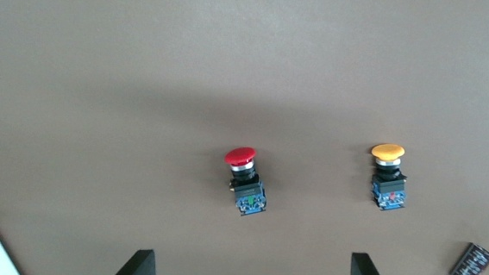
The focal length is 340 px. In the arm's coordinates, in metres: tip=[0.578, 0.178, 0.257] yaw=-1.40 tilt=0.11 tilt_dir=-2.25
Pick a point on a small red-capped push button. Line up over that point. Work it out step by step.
Small red-capped push button: pixel (238, 157)
Spot straight below the gripper: (251, 145)
Gap right in the picture ≈ -0.016 m
Gap up in the picture ≈ -0.009 m
Picture right, in the arm's axes = (cos(yaw), sin(yaw)) = (cos(-1.40), sin(-1.40)) = (0.170, -0.985)
Picture up, in the arm's axes = (-sin(yaw), cos(yaw)) = (0.985, 0.170)
Move = gap right · picture right + gap up · picture up = -0.016 · (0.170, -0.985) + (-0.009) · (0.985, 0.170) = (-0.012, 0.014) m
Goal = tip + move = (0.578, 0.178) + (-0.012, 0.014) = (0.566, 0.192) m
Distance to move = √((-0.012)² + 0.014²) = 0.018 m
Lined up already (within 0.02 m)? 0.018 < 0.02, so yes
